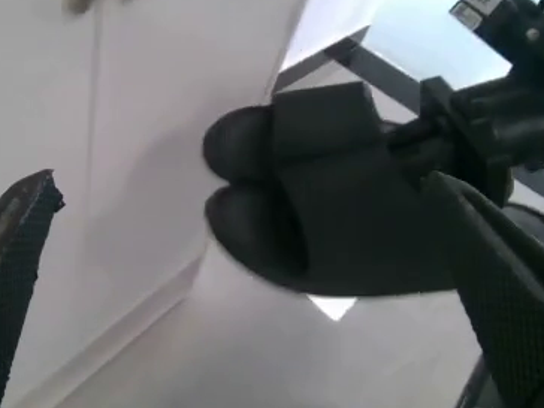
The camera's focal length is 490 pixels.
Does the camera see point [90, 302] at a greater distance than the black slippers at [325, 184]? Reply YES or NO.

YES

